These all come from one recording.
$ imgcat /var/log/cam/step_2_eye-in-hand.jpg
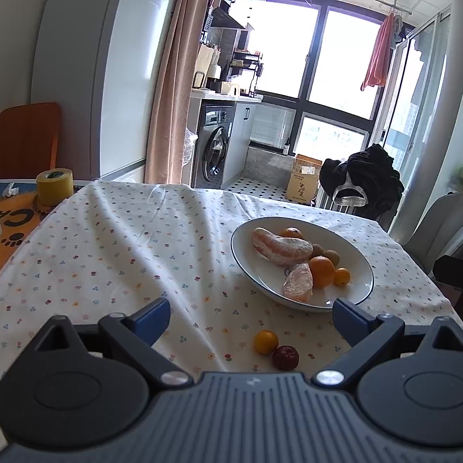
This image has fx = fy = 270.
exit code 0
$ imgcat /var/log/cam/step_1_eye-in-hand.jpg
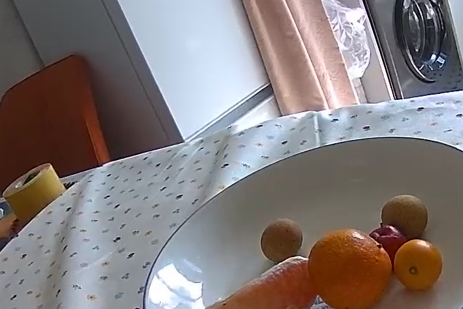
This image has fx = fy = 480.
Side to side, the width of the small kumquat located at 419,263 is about 2.5 cm.
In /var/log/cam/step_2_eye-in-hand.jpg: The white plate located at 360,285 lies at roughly 34.7 cm from the camera.
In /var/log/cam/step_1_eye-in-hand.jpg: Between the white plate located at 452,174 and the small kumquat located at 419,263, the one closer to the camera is the small kumquat.
